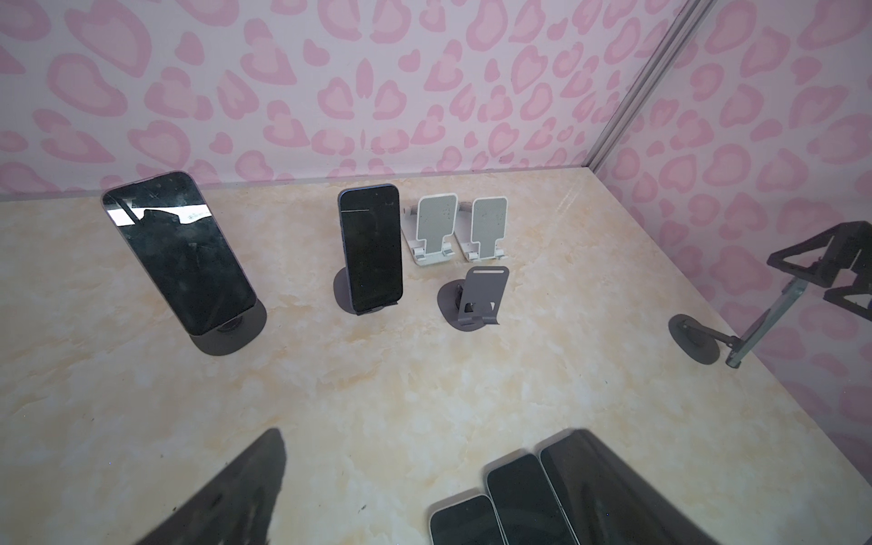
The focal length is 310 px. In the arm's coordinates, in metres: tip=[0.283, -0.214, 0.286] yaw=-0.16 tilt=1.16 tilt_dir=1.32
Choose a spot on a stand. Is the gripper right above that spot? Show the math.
Stand: pixel (468, 299)
Spot straight below the gripper: (366, 511)
Error right in the picture ≈ 0.106 m
Error up in the picture ≈ 0.207 m
Picture right, in the arm's axes = (cos(yaw), sin(yaw)) = (cos(-0.16), sin(-0.16)) = (0.987, -0.159)
Picture up, in the arm's axes = (-sin(yaw), cos(yaw)) = (0.159, 0.987)
Move = error right · picture right + error up · picture up = 0.106 · (0.987, -0.159) + 0.207 · (0.159, 0.987) = (0.138, 0.187) m
Target = tip + move = (0.283, -0.214) + (0.138, 0.187) = (0.421, -0.027) m
Length of the move = √(0.138² + 0.187²) = 0.232 m
Lined up (within 0.02 m)? 0.232 ≥ 0.02, so no
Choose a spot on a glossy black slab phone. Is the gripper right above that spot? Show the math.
Glossy black slab phone: pixel (525, 502)
Spot straight below the gripper: (366, 511)
Error right in the picture ≈ 0.169 m
Error up in the picture ≈ 0.006 m
Picture right, in the arm's axes = (cos(yaw), sin(yaw)) = (cos(-0.16), sin(-0.16)) = (0.987, -0.159)
Picture up, in the arm's axes = (-sin(yaw), cos(yaw)) = (0.159, 0.987)
Move = error right · picture right + error up · picture up = 0.169 · (0.987, -0.159) + 0.006 · (0.159, 0.987) = (0.168, -0.021) m
Target = tip + move = (0.283, -0.214) + (0.168, -0.021) = (0.451, -0.235) m
Length of the move = √(0.168² + (-0.021)²) = 0.169 m
Lined up (within 0.02 m)? 0.169 ≥ 0.02, so no
